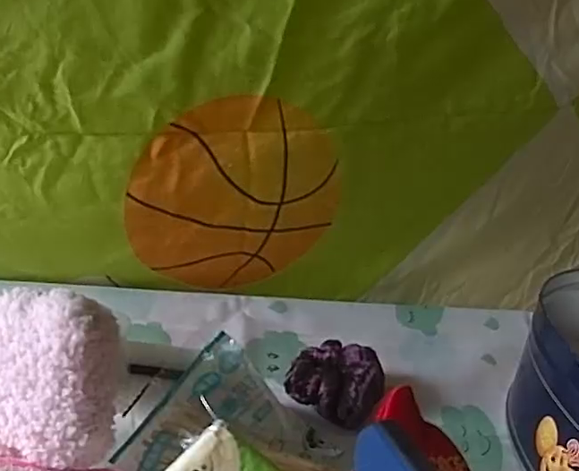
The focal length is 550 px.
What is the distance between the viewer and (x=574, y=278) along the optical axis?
367mm

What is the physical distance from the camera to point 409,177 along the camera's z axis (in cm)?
38.7

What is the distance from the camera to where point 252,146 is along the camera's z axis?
35.3 centimetres

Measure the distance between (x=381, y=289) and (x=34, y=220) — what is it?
27.3 centimetres

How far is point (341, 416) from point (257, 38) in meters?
0.226

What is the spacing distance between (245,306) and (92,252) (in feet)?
0.397

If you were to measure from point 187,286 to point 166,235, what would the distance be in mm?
50

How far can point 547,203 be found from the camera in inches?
16.62

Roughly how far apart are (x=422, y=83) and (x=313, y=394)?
0.211 metres

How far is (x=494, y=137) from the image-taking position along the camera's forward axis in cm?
38.2

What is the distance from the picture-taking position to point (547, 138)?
39.3cm

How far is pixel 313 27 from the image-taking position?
329mm

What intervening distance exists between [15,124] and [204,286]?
0.184 meters

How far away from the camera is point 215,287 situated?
16.35 inches

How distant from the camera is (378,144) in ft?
1.210

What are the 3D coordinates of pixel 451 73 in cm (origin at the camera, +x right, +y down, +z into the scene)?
(11.6, -10.8, 35.3)

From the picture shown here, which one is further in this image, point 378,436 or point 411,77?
point 411,77

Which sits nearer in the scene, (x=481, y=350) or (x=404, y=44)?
(x=404, y=44)

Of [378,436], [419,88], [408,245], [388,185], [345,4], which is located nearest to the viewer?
[378,436]

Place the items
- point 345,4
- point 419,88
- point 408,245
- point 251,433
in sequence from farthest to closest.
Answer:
1. point 408,245
2. point 419,88
3. point 345,4
4. point 251,433

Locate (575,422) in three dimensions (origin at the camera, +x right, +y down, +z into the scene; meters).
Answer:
(0.143, 0.082, 0.226)

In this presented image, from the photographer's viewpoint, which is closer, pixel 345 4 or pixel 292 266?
pixel 345 4

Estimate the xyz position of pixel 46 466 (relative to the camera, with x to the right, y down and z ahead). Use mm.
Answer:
(-87, 87, 176)
